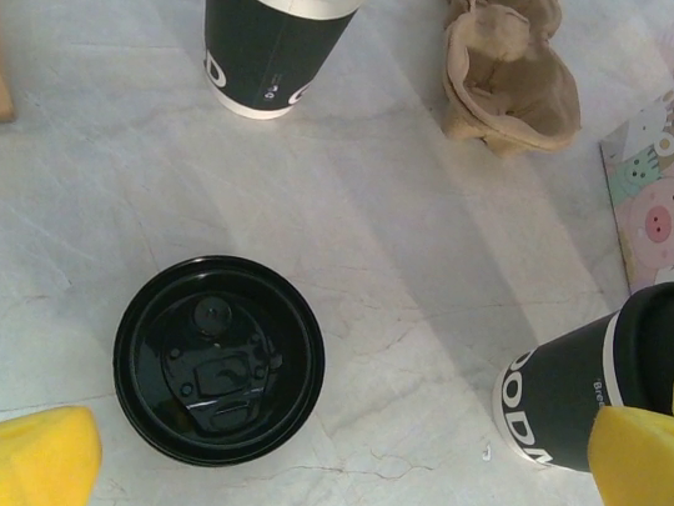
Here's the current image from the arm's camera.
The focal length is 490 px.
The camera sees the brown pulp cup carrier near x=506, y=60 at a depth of 36.4cm.
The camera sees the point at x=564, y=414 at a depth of 22.8cm.
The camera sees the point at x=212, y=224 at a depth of 26.8cm.
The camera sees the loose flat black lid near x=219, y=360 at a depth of 22.5cm.
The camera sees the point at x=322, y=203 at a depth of 29.9cm.
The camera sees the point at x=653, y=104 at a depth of 37.4cm.
